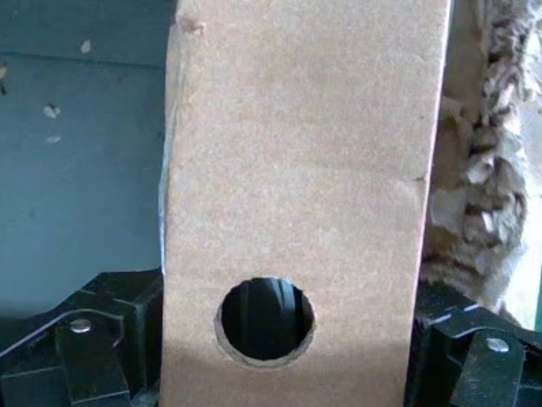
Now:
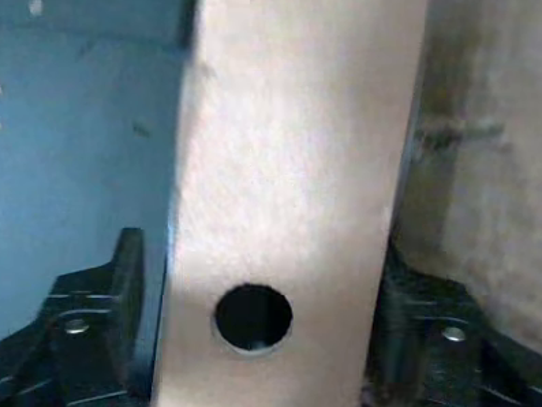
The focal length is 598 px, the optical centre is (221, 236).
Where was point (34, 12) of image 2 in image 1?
[85, 52]
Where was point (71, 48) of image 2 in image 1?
[110, 78]
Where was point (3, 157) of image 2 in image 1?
[61, 162]
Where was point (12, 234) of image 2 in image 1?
[69, 220]
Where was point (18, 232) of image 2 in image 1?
[73, 219]
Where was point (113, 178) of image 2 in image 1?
[144, 174]
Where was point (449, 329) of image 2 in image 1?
on the gripper
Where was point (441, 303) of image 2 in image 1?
on the gripper
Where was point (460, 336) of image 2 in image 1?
on the gripper
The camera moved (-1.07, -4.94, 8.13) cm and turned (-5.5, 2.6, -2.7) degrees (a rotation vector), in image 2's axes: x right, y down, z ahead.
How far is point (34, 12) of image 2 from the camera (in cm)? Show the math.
Match in image 1: (85, 52)
Lens distortion: small
Without the rotation = (85, 52) rotated by (5.5, -2.6, 2.7) degrees = (61, -23)
Shift in y = -23 - 12 = -35 px
Pixels from centre = -23 - 236 = -259 px
Depth = (focal length · move down - pixels from centre · move ahead) / shift = (598 · (-4.94) - (-259) · 8.13) / (-35) = (-2954.12 - (-2105.67)) / (-35) = -848.45 / (-35) = 24.2 cm
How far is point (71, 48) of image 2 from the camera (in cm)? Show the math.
Match in image 1: (110, 78)
Lens distortion: small
Without the rotation = (110, 78) rotated by (5.5, -2.6, 2.7) degrees = (87, 7)
Shift in y = 7 - 48 = -41 px
Pixels from centre = 7 - 236 = -229 px
Depth = (focal length · move down - pixels from centre · move ahead) / shift = (598 · (-4.94) - (-229) · 8.13) / (-41) = (-2954.12 - (-1861.77)) / (-41) = -1092.35 / (-41) = 26.6 cm
